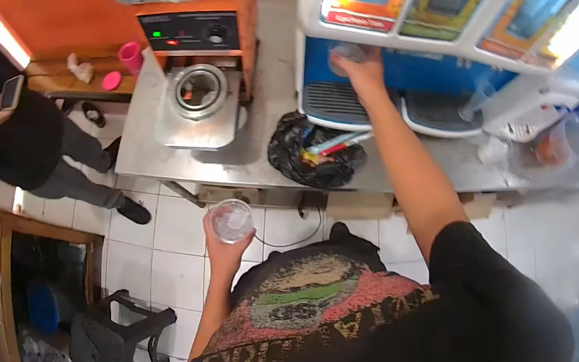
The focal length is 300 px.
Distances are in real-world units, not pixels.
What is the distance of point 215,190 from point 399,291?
1.249m

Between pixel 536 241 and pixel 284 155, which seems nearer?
pixel 284 155

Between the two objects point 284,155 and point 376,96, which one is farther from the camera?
point 284,155

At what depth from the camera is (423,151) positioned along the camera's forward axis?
438mm

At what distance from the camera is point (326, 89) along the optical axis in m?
0.729

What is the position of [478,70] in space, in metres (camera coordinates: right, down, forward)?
(0.445, -0.249, 0.565)

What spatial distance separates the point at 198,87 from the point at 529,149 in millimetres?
1115

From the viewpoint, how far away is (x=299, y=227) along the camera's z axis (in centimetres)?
154.9

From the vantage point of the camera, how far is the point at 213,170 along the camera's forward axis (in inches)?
30.16

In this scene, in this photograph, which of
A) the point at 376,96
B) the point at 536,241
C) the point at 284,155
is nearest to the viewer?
the point at 376,96

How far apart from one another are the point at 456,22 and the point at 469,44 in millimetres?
70

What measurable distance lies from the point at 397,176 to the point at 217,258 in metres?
0.367

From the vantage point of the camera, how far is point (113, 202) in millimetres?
1352

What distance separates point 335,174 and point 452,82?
1.217 ft

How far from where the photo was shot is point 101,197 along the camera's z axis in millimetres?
1259

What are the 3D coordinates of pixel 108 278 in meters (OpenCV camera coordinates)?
(-1.037, 0.593, 1.414)

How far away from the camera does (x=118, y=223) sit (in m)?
1.509

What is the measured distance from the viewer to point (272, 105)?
2.724 feet

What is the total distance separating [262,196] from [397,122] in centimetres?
103.7

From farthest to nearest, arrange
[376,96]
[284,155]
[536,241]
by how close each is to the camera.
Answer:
[536,241], [284,155], [376,96]

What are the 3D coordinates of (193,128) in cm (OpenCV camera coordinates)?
(-20.6, -10.8, 60.9)

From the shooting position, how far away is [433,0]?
1.062ft

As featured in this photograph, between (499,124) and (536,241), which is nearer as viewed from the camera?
(499,124)
